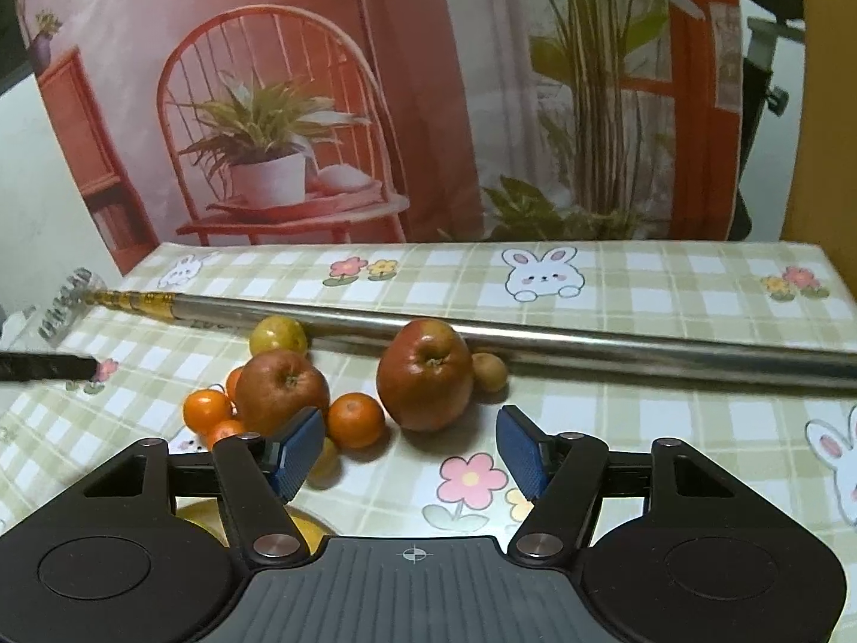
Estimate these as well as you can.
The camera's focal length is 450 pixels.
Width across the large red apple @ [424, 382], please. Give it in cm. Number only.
6.6

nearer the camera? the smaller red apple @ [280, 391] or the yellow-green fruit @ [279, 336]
smaller red apple

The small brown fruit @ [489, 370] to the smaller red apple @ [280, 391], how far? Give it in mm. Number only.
142

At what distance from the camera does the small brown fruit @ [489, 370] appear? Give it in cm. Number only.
30.5

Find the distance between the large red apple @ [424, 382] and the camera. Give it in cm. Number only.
26.5

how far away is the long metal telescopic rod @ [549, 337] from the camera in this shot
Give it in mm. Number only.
308

